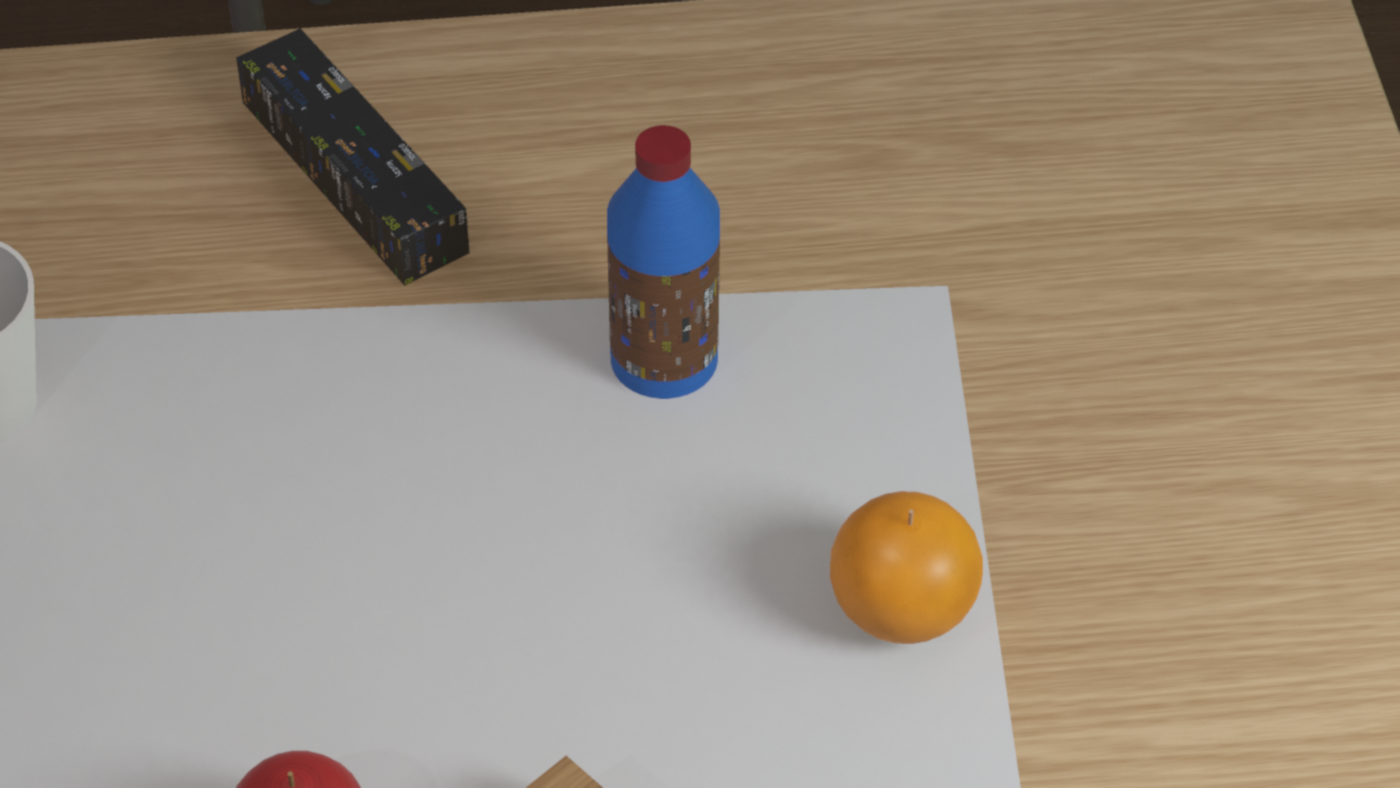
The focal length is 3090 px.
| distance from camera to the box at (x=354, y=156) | 1.83 metres |
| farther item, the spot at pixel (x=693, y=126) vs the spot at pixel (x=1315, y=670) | the spot at pixel (x=693, y=126) |
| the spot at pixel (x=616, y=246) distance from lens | 1.68 metres |
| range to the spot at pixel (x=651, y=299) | 1.70 metres |
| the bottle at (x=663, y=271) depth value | 1.68 metres |
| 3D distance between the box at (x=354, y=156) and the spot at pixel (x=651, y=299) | 0.24 metres |
